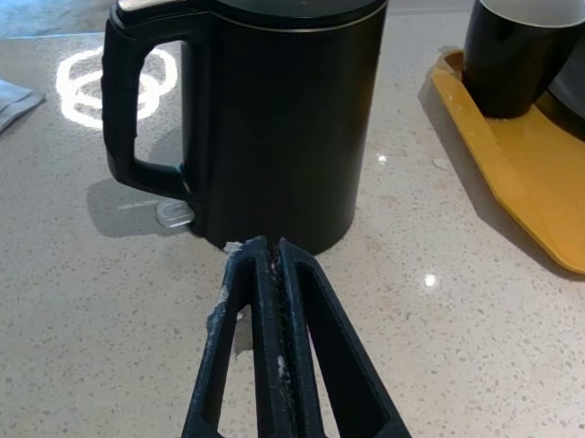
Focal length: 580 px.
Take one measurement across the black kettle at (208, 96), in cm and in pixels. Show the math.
True size ≈ 16.6 cm
Endpoints: (102, 89), (369, 107)
Size in pixels = √((369 - 102)² + (107 - 89)²) = 268 px
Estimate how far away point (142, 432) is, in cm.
34.8
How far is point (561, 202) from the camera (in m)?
0.470
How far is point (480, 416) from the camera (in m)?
0.355
